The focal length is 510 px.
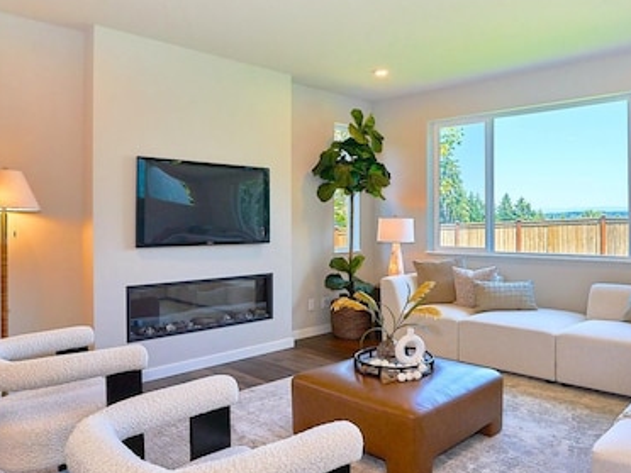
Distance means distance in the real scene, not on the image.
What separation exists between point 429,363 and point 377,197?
3.06m

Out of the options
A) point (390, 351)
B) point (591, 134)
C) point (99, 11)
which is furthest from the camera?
point (591, 134)

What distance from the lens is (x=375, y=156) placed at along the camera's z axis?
19.4 ft

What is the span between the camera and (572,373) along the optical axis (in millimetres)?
3662

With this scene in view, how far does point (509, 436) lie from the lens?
9.64ft

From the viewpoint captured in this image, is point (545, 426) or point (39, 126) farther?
point (39, 126)

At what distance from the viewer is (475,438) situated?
9.68 feet

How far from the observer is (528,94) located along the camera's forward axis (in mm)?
4790

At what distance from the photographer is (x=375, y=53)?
433 centimetres

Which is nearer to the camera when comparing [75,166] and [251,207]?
[75,166]

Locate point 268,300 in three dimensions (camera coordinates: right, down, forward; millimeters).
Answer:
(-430, 621, 5107)

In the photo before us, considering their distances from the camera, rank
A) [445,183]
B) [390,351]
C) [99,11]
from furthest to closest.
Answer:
[445,183], [99,11], [390,351]

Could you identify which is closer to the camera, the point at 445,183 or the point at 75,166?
the point at 75,166

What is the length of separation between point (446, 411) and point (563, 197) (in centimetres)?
303

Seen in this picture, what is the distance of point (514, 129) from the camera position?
16.6 feet

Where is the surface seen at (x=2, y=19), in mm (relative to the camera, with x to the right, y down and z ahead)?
(-2198, -1556, 3805)

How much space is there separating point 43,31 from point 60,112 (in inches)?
23.7

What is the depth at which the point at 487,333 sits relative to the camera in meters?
4.15

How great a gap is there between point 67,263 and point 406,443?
2980 mm

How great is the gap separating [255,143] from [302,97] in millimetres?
1042

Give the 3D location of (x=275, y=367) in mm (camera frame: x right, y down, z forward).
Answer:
(-322, 1131, 4572)

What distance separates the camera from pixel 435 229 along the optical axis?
5.77 meters

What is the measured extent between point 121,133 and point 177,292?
1.38 metres
